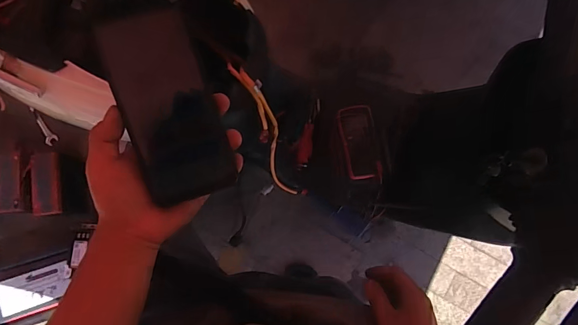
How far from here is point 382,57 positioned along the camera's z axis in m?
1.305

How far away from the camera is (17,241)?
3.866 feet

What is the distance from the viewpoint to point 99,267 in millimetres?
308

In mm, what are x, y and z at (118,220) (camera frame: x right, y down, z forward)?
(-145, 50, 317)

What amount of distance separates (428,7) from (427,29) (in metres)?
0.071

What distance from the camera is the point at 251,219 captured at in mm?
1104

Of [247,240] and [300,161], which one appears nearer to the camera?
[300,161]

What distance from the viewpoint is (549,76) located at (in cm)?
50.9

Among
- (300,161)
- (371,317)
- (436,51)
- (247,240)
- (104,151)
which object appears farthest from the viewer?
(436,51)

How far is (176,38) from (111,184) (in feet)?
0.438

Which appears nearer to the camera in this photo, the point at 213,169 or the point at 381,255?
the point at 213,169

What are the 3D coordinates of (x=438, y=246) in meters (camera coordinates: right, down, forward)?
(0.483, 0.273, 1.210)

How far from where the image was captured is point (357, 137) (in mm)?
958

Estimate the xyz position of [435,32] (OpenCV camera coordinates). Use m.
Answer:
(0.504, -0.447, 1.287)

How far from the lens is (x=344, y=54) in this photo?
129.8cm

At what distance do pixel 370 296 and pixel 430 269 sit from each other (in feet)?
2.748

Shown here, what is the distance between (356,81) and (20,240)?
1.213 m

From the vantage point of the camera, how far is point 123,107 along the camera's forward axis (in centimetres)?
31.3

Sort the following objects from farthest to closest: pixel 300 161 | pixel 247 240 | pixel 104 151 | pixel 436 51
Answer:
pixel 436 51 → pixel 247 240 → pixel 300 161 → pixel 104 151

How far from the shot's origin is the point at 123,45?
30.0 cm

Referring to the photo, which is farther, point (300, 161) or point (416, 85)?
point (416, 85)

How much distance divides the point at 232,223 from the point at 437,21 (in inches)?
38.17

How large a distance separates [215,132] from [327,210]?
2.744ft
